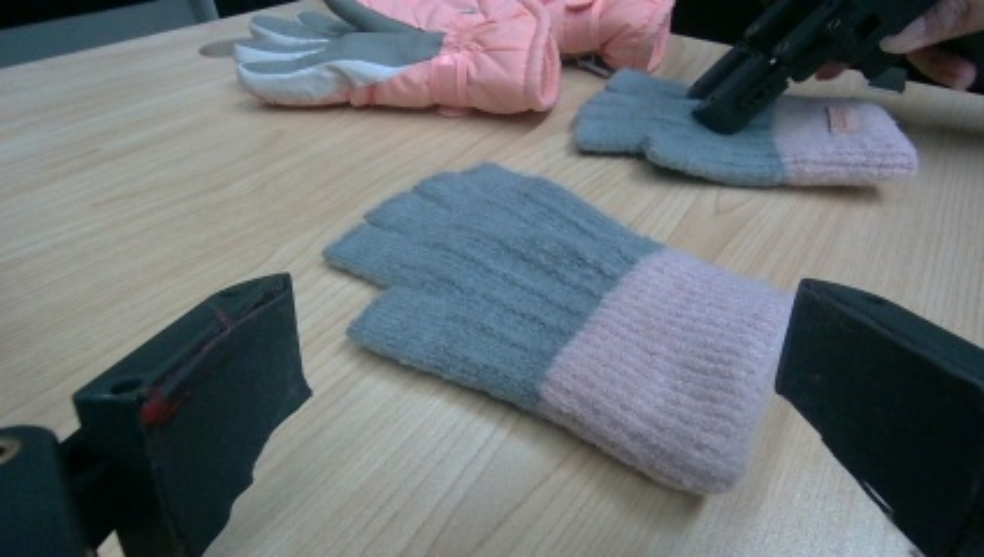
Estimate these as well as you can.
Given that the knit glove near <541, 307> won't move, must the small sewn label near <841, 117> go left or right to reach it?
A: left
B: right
A
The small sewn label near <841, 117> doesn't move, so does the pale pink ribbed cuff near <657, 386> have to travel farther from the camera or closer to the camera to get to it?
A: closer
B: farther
B
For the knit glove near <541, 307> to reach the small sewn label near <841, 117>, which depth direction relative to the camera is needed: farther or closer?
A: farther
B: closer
A
